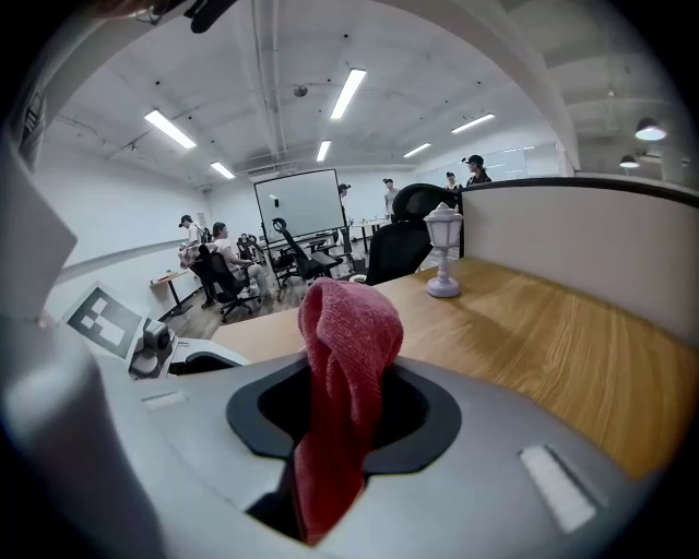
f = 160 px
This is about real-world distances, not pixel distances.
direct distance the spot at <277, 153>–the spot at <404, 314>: 5.60 metres
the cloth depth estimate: 0.07 metres
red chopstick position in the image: no red chopstick in this image
